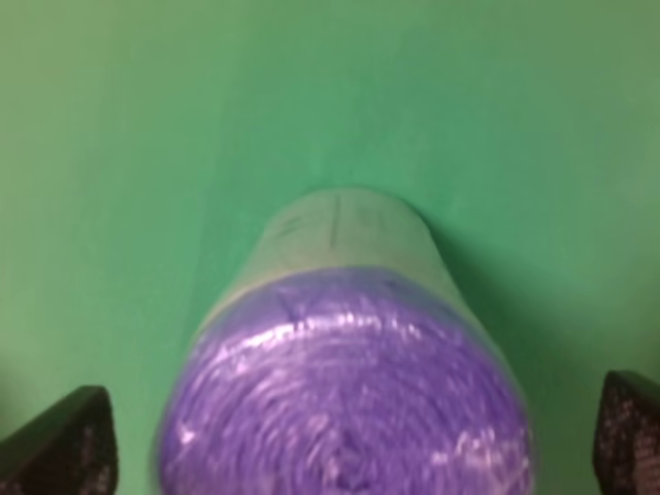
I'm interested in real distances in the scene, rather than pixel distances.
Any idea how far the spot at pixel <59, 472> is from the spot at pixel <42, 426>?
approx. 8 millimeters

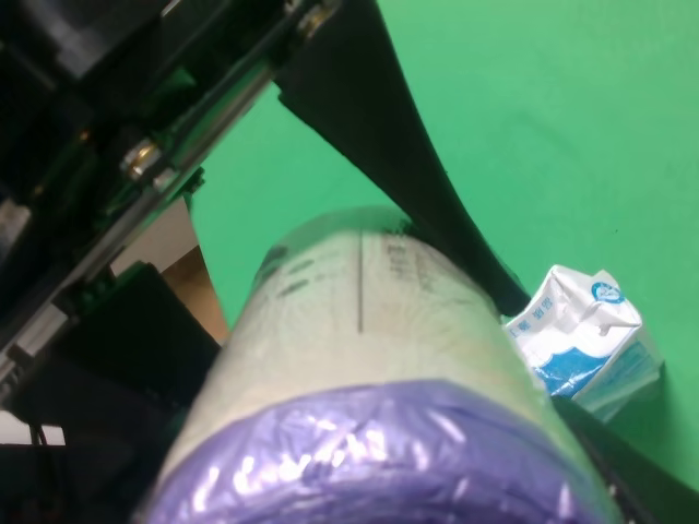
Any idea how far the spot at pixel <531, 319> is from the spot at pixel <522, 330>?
approx. 5 millimeters

